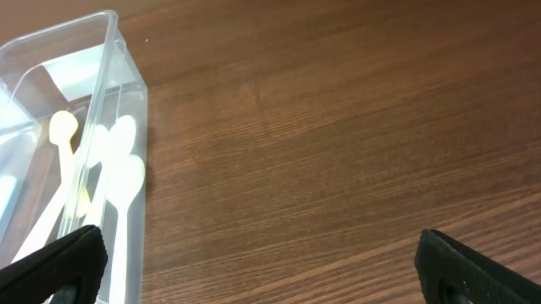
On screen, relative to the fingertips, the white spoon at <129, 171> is higher.
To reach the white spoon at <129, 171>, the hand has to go left.
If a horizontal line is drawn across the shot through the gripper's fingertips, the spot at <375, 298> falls below it.
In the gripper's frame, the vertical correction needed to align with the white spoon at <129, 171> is 9.0 centimetres down.
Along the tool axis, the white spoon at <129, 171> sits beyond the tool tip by 17.9 centimetres.
